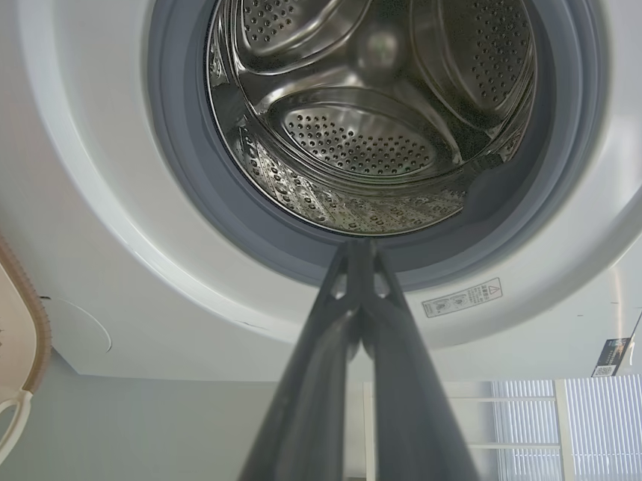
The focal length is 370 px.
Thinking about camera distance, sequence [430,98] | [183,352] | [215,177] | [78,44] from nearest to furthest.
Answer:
[78,44]
[215,177]
[183,352]
[430,98]

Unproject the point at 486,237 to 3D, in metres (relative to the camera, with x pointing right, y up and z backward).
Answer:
(0.152, 0.003, -0.322)

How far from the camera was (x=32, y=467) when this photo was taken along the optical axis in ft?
1.686

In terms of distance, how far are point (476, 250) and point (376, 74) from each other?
0.415m

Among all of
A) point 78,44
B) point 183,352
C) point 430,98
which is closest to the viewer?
point 78,44

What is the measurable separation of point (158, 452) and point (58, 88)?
68.4 cm

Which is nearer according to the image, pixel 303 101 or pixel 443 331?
pixel 443 331

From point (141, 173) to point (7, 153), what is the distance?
4.34 inches

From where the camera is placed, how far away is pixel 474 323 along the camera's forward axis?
379mm

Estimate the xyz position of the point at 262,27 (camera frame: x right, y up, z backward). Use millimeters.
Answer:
(-98, 358, -618)

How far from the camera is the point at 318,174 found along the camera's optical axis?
0.746 metres

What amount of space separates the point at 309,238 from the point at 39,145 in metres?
0.251

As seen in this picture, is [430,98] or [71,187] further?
[430,98]

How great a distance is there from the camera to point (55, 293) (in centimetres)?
44.7

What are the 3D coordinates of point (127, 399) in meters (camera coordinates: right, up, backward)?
(-0.332, -0.276, -0.678)

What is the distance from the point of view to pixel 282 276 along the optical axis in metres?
0.399

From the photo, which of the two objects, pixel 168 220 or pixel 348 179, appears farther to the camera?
pixel 348 179

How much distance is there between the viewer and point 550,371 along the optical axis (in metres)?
0.385

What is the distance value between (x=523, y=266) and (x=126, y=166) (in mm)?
379

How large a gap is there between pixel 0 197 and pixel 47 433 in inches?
13.92

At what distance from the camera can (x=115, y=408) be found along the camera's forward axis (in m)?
0.653

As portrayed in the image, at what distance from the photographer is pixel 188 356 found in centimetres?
47.9

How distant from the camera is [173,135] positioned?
1.057ft
